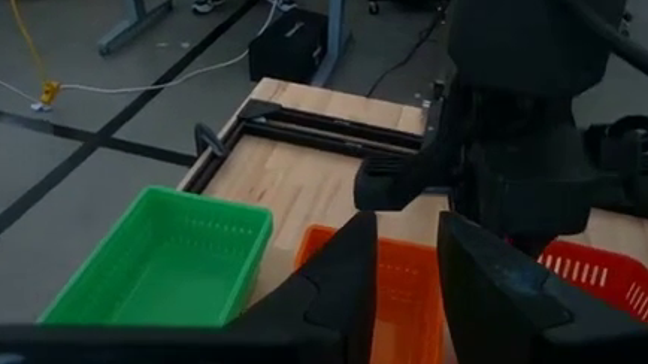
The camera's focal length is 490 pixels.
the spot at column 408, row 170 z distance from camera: 0.3 meters
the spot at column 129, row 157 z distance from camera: 2.1 meters
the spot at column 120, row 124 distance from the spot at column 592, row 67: 2.3 meters
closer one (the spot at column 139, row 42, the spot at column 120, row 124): the spot at column 120, row 124
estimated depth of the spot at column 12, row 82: 2.5 meters
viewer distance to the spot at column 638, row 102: 2.6 meters
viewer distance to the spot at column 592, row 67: 0.2 meters
